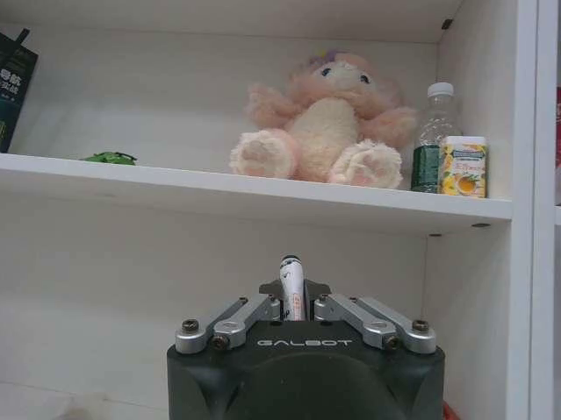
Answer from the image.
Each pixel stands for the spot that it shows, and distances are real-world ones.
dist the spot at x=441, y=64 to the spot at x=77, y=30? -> 68.5 cm
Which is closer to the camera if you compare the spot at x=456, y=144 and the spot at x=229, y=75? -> the spot at x=456, y=144
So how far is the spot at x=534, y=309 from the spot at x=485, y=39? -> 32.1 cm
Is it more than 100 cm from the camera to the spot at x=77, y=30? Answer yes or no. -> no
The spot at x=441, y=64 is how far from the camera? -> 57.5 cm
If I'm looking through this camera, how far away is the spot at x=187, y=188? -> 36.5 cm
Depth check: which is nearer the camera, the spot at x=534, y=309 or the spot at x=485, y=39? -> the spot at x=534, y=309
